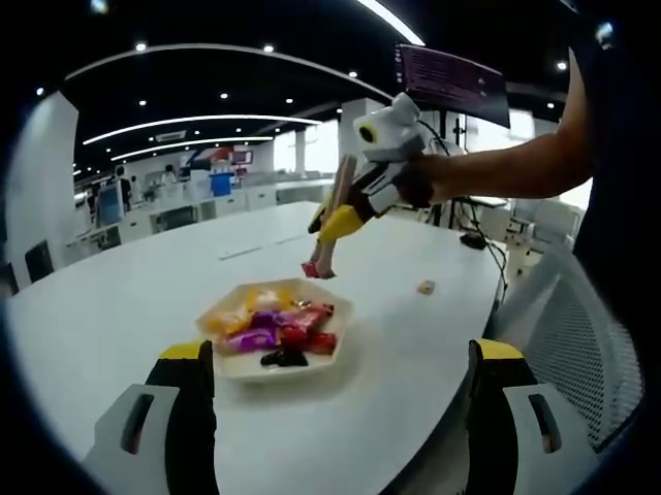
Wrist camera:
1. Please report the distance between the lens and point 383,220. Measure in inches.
Point 383,220 sits about 36.4 inches away.
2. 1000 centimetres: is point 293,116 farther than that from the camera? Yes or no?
No
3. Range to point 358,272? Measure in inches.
18.3 inches, roughly.
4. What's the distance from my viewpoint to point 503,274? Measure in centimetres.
Depth: 43.6 centimetres.
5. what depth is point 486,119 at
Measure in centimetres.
About 69.5 centimetres.
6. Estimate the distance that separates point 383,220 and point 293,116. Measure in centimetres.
Around 544.1 centimetres, point to point.
